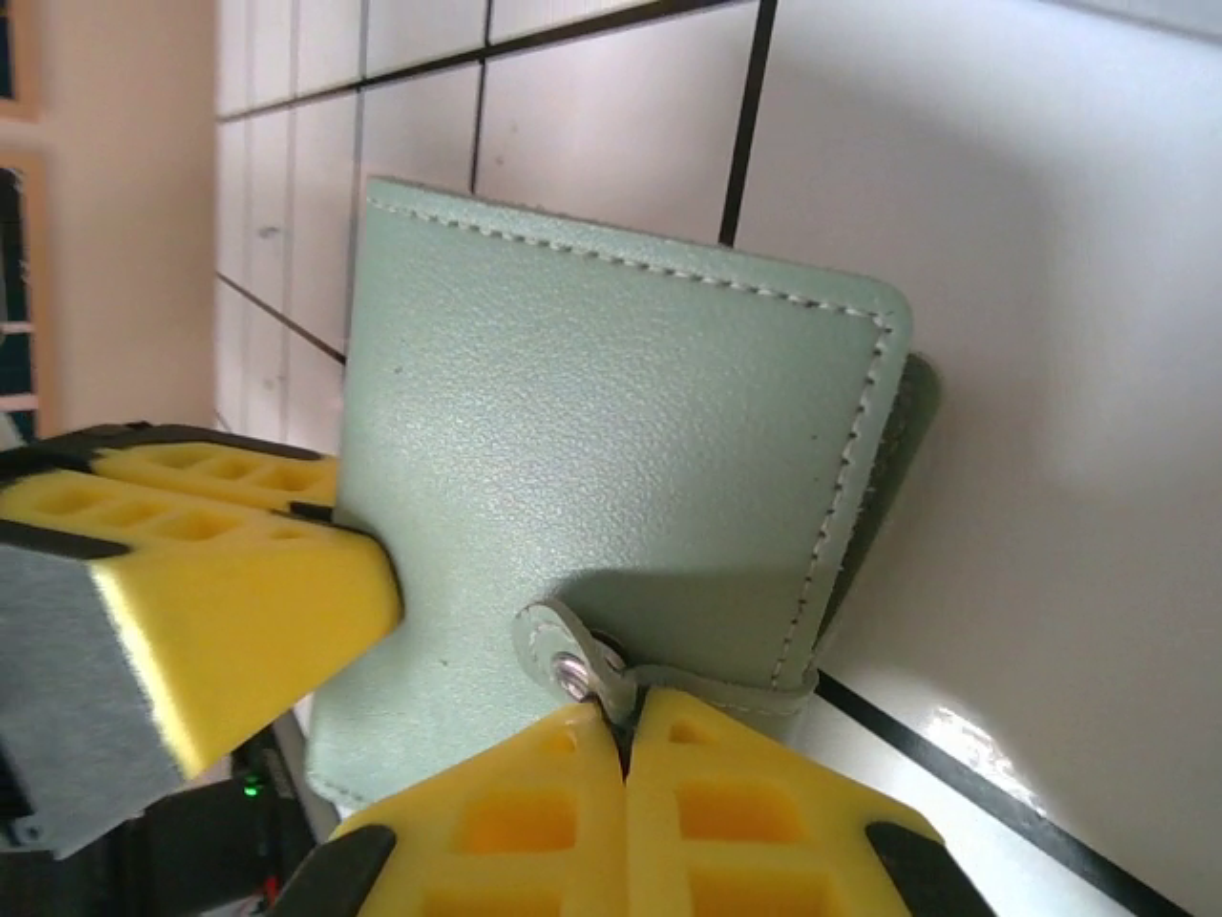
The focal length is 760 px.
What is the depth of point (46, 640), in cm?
10.6
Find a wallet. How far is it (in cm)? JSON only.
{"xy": [617, 434], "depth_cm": 9.1}
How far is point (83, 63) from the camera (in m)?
0.506
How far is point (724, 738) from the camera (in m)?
0.078
